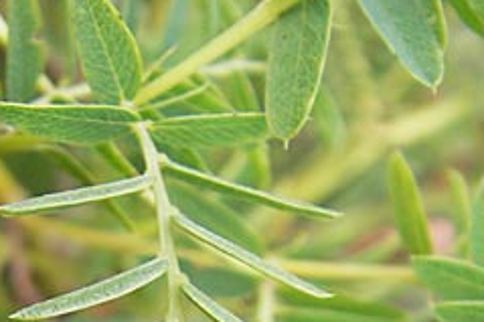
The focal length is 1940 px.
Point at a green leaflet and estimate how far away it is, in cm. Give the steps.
Position in the image: (246, 191)
Edge pixels: (165, 167), (339, 215)
Apparent size = sqrt((339 - 165)^2 + (215 - 167)^2) = 180 px
Physical size: about 2.2 cm
Distance from the camera = focal length * physical size / apparent size = 1940 * 2.2 / 180 = 23.7 cm
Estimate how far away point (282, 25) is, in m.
0.250
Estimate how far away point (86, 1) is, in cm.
23.2
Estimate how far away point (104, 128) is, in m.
0.242
